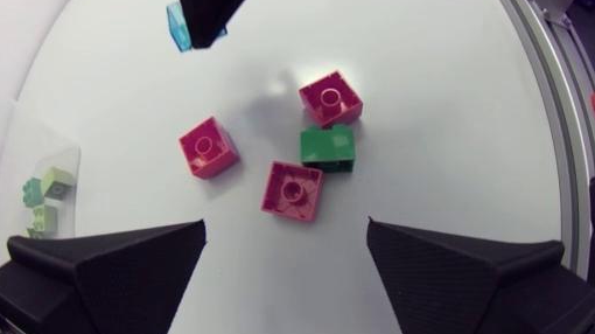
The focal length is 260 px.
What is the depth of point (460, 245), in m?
0.05
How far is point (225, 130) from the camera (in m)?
0.20
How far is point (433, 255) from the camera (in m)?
0.06
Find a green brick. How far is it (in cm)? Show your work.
Position in the image: (329, 145)
Opposite edges: (300, 148), (354, 148)
Apparent size = 354 − 300 = 54 px
True size ≈ 3.1 cm
Distance from the camera = focal length × true size ÷ apparent size = 260 × 3.1 ÷ 54 = 14.9 cm
